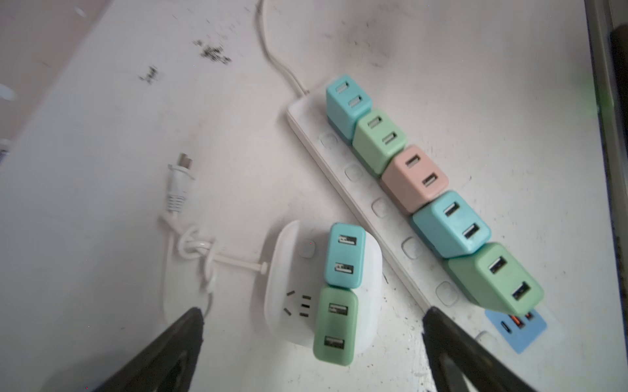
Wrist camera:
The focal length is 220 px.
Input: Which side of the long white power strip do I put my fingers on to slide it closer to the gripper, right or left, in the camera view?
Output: right
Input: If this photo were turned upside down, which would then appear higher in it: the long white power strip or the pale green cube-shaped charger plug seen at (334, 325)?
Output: the pale green cube-shaped charger plug
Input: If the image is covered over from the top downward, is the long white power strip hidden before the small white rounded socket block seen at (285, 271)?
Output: yes
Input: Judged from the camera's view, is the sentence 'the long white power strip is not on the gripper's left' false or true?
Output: true
